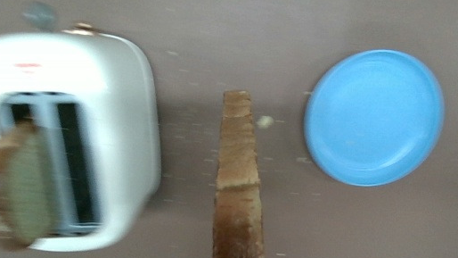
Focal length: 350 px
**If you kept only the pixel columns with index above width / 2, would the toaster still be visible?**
No

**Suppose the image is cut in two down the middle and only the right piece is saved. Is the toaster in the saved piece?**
No

